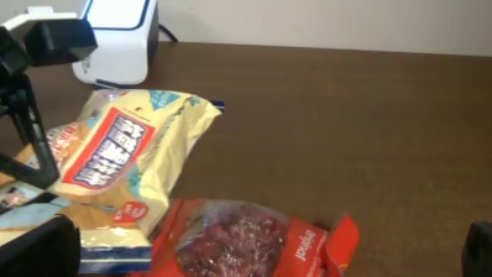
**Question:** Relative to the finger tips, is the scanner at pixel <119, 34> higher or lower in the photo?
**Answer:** In the photo, the scanner at pixel <119, 34> appears higher than the finger tips.

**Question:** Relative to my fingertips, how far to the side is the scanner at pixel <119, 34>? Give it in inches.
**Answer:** Roughly 7in left for the scanner at pixel <119, 34>.

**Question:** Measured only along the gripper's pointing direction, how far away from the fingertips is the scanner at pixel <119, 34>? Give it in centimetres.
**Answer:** 39cm or so.

